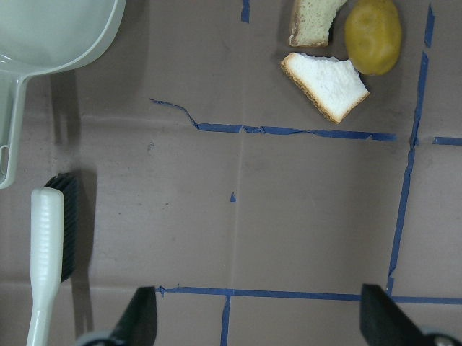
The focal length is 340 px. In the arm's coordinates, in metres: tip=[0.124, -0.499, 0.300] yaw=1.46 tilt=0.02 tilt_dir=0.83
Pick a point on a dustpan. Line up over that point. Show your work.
Dustpan: pixel (48, 36)
Where the gripper would land: (238, 187)
Gap right in the picture: about -0.238 m
Gap up in the picture: about 0.202 m
Picture right, in the arm's axes = (cos(yaw), sin(yaw)) = (cos(1.46), sin(1.46)) = (0.111, 0.994)
Picture up, in the arm's axes = (-sin(yaw), cos(yaw)) = (-0.994, 0.111)
Move = gap right * picture right + gap up * picture up = -0.238 * (0.111, 0.994) + 0.202 * (-0.994, 0.111) = (-0.227, -0.214) m
Goal = tip + move = (0.124, -0.499) + (-0.227, -0.214) = (-0.103, -0.713) m
Length of the move = sqrt((-0.227)^2 + (-0.214)^2) = 0.312 m
Already lined up (within 0.02 m)? 0.312 >= 0.02, so no
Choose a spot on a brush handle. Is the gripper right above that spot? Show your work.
Brush handle: pixel (47, 201)
Where the gripper would land: (238, 187)
Gap right in the picture: about -0.233 m
Gap up in the picture: about -0.003 m
Picture right, in the arm's axes = (cos(yaw), sin(yaw)) = (cos(1.46), sin(1.46)) = (0.111, 0.994)
Picture up, in the arm's axes = (-sin(yaw), cos(yaw)) = (-0.994, 0.111)
Move = gap right * picture right + gap up * picture up = -0.233 * (0.111, 0.994) + (-0.003) * (-0.994, 0.111) = (-0.023, -0.232) m
Goal = tip + move = (0.124, -0.499) + (-0.023, -0.232) = (0.101, -0.731) m
Length of the move = sqrt((-0.023)^2 + (-0.232)^2) = 0.233 m
Lined up (within 0.02 m)? 0.233 >= 0.02, so no
